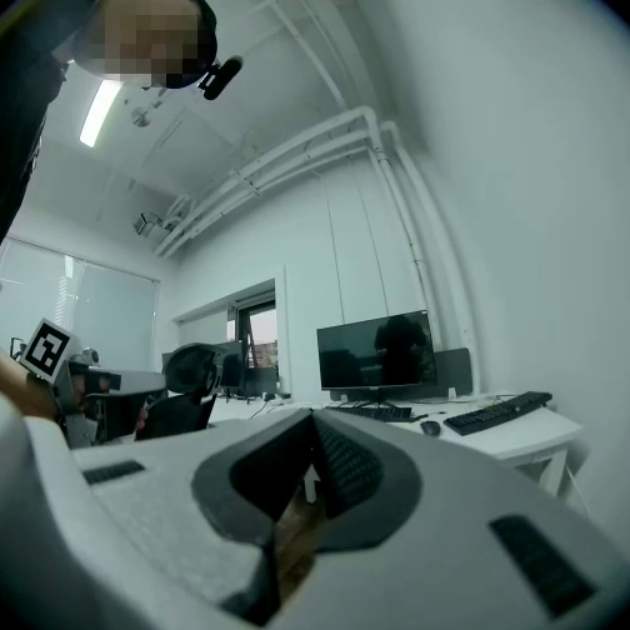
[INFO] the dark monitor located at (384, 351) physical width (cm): 34.2
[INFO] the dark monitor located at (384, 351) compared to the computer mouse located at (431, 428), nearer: computer mouse
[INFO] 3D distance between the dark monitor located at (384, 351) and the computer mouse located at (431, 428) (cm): 45.9
